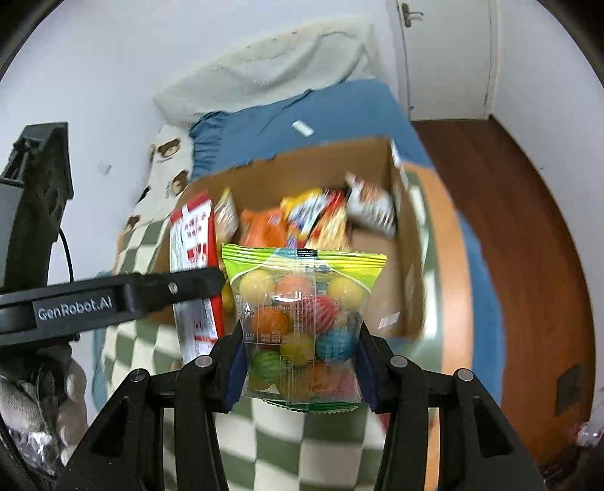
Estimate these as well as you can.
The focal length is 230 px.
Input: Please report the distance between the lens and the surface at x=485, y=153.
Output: 122.2 centimetres
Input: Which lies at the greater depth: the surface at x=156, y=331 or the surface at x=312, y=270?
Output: The surface at x=156, y=331
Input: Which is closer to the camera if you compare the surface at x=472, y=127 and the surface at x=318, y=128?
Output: The surface at x=318, y=128
